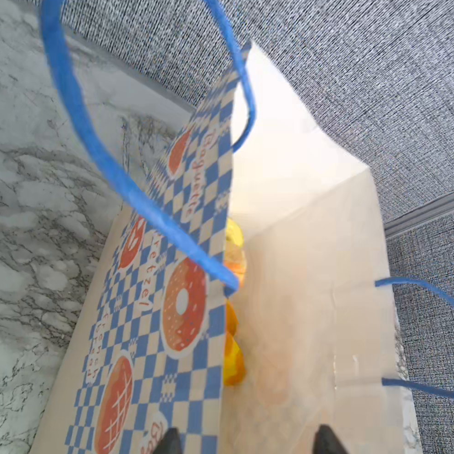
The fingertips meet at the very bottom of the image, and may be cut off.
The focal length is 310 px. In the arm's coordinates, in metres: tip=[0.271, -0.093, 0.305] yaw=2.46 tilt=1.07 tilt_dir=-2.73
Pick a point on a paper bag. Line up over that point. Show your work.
Paper bag: pixel (137, 384)
Going straight down, the gripper lands at: (195, 432)
Error right in the image ≈ 0.001 m
Error up in the image ≈ 0.019 m
Image right, in the arm's axes = (cos(yaw), sin(yaw)) = (cos(2.46), sin(2.46)) = (-0.777, 0.630)
Image up, in the arm's axes = (-sin(yaw), cos(yaw)) = (-0.630, -0.777)
Move = error right × image right + error up × image up = 0.001 × (-0.777, 0.630) + 0.019 × (-0.630, -0.777) = (-0.013, -0.014) m
Target = tip + move = (0.271, -0.093) + (-0.013, -0.014) = (0.258, -0.107) m
Length of the move = √((-0.013)² + (-0.014)²) = 0.019 m
Lined up before the move (within 0.02 m)? 0.019 < 0.02, so yes
